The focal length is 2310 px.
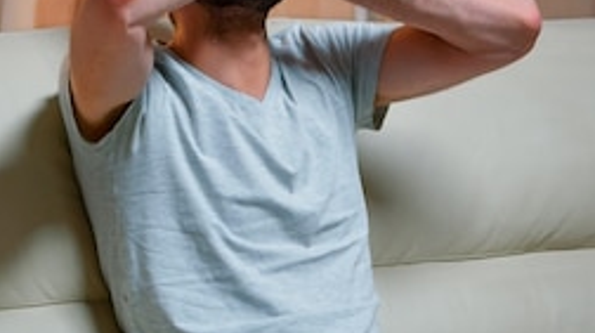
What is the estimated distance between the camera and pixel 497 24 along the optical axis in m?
2.99

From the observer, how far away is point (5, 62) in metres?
2.92

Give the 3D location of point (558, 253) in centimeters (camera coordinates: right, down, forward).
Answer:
(38, 13, 333)

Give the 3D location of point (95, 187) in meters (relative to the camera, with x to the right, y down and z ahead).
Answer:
(-0.24, 0.03, 2.81)

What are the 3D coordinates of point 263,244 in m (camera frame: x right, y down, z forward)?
(-0.04, 0.09, 2.82)

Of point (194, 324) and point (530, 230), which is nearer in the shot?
point (194, 324)

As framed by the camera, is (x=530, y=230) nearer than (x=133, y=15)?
No

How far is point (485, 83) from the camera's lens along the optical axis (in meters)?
3.32

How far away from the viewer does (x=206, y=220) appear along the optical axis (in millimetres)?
2777

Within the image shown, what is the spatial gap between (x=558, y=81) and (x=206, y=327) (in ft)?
2.83

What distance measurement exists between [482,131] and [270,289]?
60cm

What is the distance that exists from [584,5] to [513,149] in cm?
233

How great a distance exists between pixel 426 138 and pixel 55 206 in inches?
23.5

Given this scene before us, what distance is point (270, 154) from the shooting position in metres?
2.85

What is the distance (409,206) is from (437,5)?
338 millimetres

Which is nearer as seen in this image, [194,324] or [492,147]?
[194,324]

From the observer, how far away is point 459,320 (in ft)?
10.4

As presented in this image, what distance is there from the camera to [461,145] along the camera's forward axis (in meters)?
3.24

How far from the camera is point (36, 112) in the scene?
2.89 metres

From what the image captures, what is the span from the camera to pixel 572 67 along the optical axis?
3392mm

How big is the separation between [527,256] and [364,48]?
0.47 metres
